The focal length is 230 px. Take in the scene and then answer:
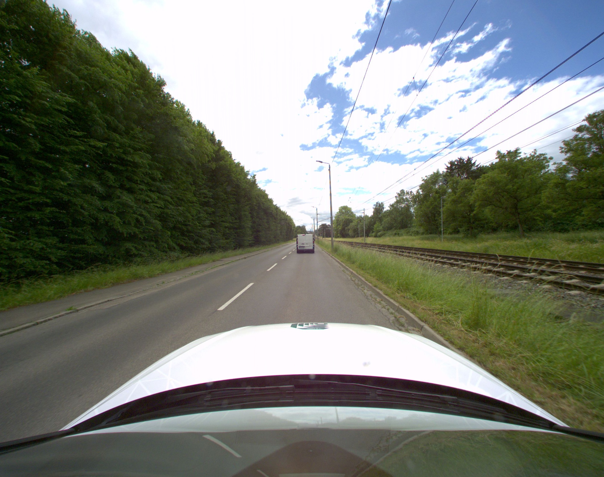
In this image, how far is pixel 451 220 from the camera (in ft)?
107

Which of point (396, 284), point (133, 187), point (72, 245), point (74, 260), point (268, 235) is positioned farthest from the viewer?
point (268, 235)

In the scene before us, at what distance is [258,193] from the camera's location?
35928mm

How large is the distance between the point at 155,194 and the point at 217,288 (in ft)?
30.5

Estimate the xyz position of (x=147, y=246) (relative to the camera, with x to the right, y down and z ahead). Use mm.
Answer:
(-8631, 474, 12302)

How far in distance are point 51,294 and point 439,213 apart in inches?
1735

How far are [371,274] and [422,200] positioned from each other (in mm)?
35785

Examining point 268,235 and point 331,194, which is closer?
point 331,194

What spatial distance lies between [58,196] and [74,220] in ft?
3.91

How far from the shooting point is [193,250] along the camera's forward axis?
1898 centimetres

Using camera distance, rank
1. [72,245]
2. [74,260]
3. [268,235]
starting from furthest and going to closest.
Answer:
[268,235] → [74,260] → [72,245]

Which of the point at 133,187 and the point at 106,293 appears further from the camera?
the point at 133,187

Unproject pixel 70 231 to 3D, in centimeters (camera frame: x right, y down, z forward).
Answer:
(-1004, -23, 963)

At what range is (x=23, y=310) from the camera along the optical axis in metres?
5.38

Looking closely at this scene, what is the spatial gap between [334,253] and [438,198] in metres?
27.2

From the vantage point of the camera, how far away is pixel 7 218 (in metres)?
7.32

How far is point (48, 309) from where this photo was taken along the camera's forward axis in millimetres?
5511

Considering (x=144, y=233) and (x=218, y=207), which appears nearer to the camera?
(x=144, y=233)

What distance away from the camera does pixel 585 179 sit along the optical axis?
1599cm

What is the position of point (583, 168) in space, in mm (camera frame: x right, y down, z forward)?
(20705, -5054, 16853)

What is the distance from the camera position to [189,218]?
16.7m

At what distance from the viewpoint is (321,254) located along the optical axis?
2002 centimetres

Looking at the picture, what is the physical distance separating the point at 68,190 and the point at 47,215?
114cm
